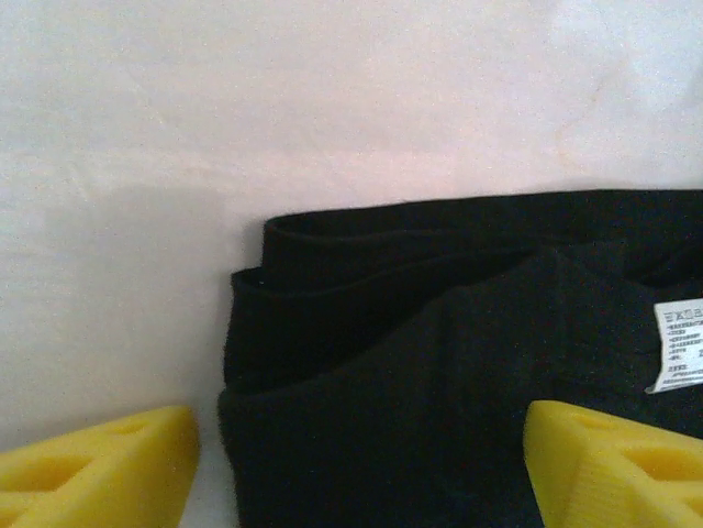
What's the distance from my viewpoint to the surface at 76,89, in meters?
0.079 meters.
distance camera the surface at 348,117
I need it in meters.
The surface at 348,117 sits about 0.102 meters away.
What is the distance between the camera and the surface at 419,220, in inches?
Close to 4.1 inches.
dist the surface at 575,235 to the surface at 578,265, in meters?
Roughly 0.012 meters.
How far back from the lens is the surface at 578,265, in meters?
Maybe 0.113 meters.
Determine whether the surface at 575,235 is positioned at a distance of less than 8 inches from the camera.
yes
